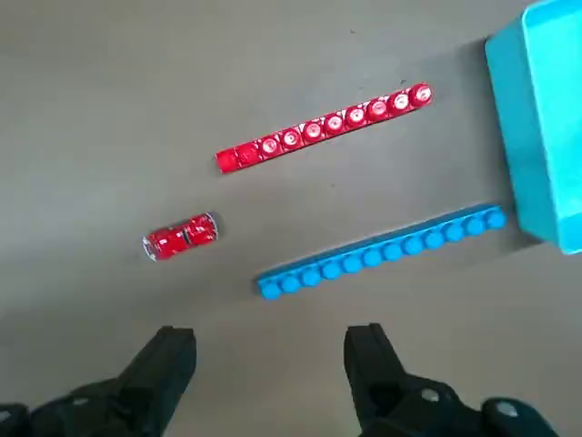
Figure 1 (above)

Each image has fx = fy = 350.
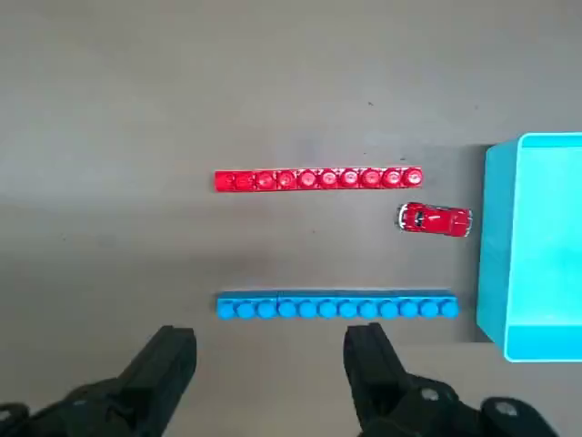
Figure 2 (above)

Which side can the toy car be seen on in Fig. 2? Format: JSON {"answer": "right"}
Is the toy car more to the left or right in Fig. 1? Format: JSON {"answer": "left"}
